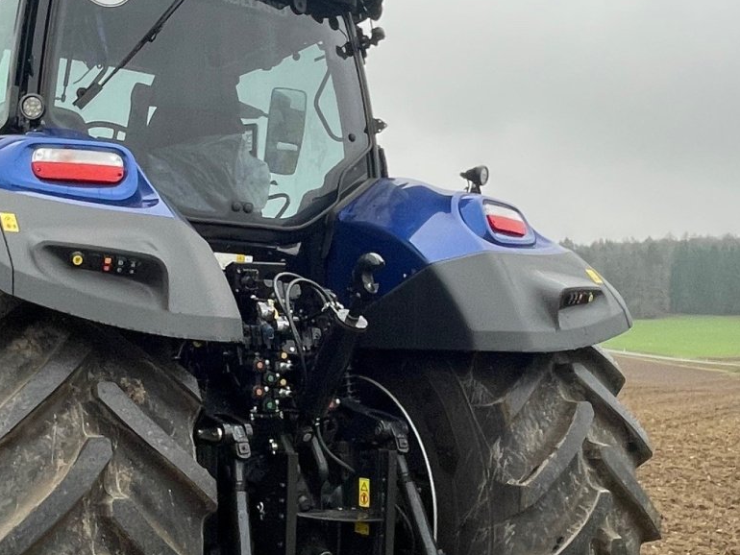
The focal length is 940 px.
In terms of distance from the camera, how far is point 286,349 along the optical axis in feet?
7.93

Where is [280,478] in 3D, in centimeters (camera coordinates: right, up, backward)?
(-22, -49, -224)

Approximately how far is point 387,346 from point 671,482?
456 inches

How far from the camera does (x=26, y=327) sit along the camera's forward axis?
1920 mm

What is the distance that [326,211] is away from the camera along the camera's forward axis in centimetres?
309

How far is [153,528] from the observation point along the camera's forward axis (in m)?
1.81

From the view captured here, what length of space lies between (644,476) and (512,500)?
12.3 m

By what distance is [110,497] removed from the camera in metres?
1.79

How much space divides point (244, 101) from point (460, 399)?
1190mm

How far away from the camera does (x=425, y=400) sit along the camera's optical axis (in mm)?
2672

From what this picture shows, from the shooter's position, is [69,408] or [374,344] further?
[374,344]

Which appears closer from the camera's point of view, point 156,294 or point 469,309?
point 156,294

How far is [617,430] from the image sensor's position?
107 inches

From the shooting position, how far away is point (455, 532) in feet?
8.22

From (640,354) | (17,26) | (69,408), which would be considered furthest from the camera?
(640,354)

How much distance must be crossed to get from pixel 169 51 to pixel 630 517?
191 centimetres

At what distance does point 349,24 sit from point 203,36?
24.2 inches

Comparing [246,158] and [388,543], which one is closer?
[388,543]

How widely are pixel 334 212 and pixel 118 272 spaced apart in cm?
123

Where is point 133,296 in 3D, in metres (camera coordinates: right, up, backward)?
(-0.48, -0.04, -1.89)

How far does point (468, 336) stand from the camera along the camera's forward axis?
2.46 metres

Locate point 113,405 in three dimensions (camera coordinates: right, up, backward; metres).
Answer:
(-0.52, -0.26, -1.85)

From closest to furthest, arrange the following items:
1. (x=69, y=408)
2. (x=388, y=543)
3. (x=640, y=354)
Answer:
(x=69, y=408)
(x=388, y=543)
(x=640, y=354)
